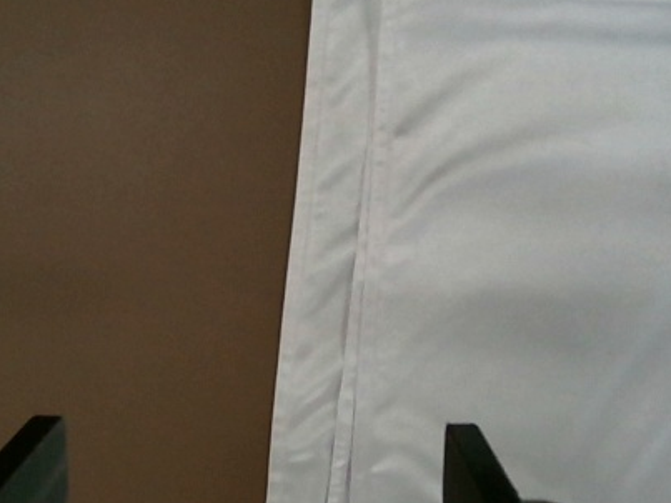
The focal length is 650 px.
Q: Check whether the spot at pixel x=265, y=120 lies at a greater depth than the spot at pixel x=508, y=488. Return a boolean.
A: true
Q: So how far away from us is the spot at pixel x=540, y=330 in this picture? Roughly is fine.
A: 17 inches
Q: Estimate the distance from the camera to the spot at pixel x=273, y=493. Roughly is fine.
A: 17 inches
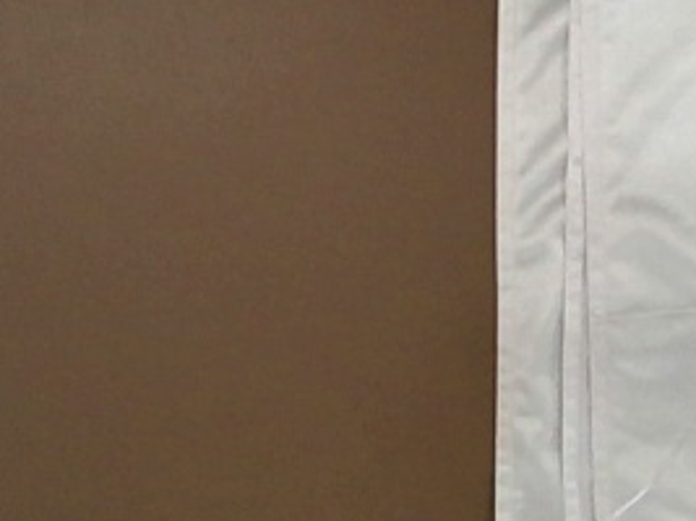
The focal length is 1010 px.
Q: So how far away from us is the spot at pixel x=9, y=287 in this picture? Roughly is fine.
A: 25 inches
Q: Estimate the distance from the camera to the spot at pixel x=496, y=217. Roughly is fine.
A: 24 inches
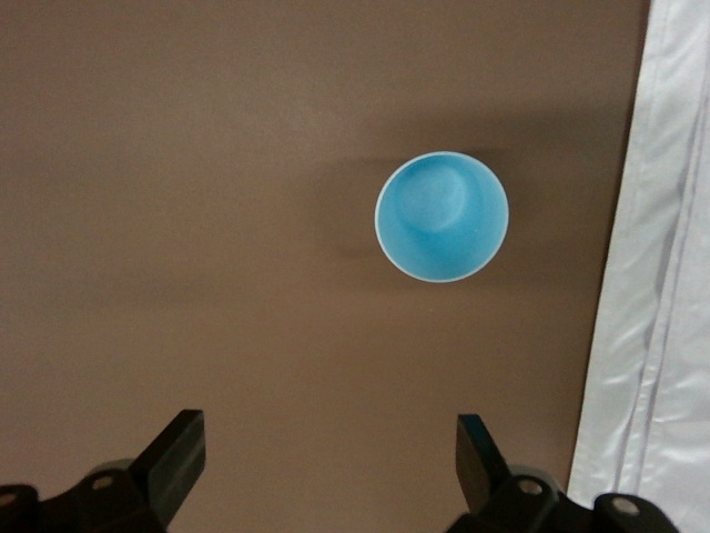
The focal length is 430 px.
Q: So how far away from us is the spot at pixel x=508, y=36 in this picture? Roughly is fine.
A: 11 inches
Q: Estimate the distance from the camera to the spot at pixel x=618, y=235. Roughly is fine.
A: 13 inches
